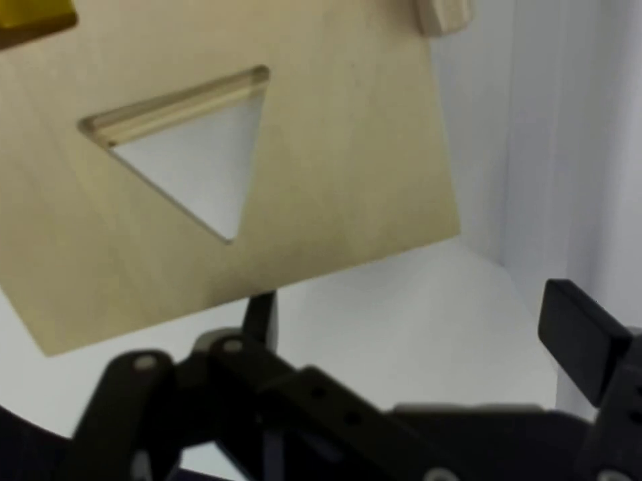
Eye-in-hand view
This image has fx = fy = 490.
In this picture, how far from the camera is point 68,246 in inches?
5.4 inches
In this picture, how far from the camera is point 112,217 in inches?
5.3 inches
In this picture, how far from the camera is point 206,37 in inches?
4.8 inches
